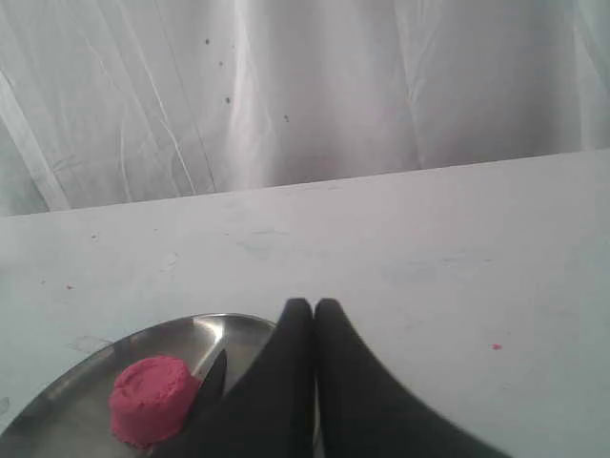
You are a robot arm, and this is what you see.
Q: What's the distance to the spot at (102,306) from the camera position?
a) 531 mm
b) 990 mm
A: a) 531 mm
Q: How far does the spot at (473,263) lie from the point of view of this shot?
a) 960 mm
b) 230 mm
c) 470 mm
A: c) 470 mm
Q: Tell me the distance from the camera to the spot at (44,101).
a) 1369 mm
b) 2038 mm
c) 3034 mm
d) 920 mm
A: d) 920 mm
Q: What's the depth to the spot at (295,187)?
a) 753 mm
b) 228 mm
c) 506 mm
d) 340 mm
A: a) 753 mm
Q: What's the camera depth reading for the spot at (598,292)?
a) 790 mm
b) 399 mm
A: b) 399 mm
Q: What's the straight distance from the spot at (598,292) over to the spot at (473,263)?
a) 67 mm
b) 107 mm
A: b) 107 mm
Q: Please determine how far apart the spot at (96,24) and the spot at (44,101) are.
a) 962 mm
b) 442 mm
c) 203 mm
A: c) 203 mm
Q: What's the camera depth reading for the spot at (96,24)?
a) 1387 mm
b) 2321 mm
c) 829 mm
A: c) 829 mm
